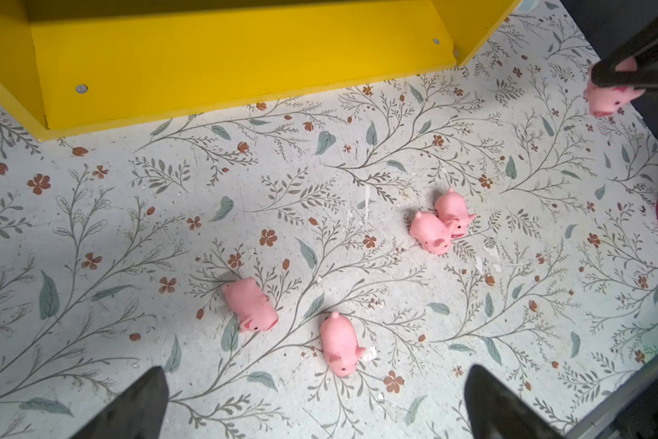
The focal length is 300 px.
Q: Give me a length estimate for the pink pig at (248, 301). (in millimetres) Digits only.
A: 42
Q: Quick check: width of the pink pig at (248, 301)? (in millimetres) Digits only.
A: 28
